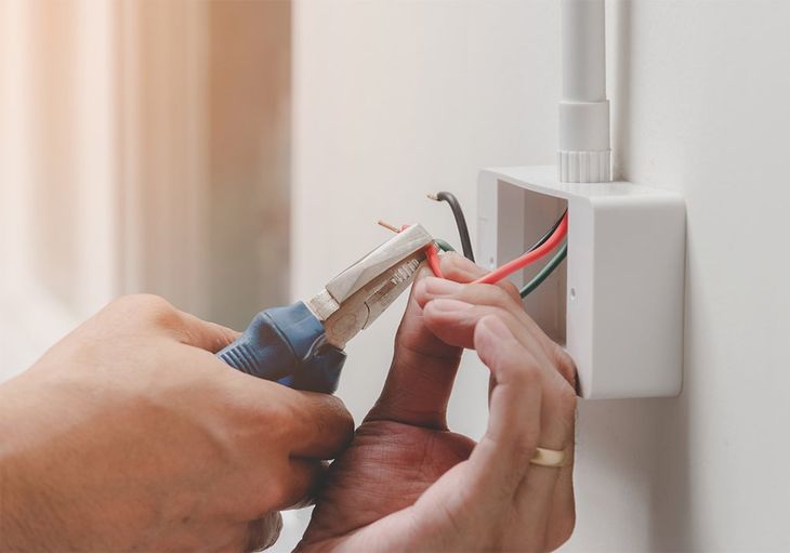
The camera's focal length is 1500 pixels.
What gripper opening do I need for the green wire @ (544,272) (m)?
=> 0.005
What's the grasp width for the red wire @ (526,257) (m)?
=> 0.005
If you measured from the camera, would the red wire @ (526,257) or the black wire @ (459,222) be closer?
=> red wire
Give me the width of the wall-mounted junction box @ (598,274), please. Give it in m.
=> 0.075
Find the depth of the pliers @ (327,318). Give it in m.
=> 0.635
